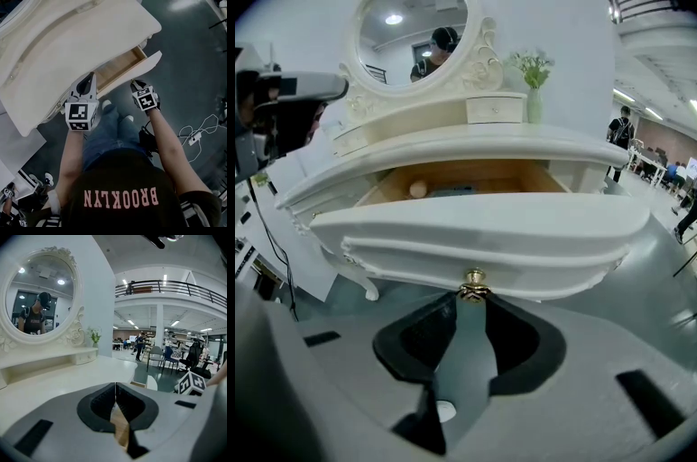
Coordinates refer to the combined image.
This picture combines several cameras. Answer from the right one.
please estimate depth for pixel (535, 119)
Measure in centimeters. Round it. 36 centimeters
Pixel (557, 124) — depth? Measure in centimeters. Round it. 41 centimeters
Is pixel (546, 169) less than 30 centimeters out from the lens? yes
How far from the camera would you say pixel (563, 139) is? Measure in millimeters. 135 millimeters
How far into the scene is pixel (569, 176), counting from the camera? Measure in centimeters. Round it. 20 centimeters
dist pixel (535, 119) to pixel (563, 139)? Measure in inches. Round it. 15 inches
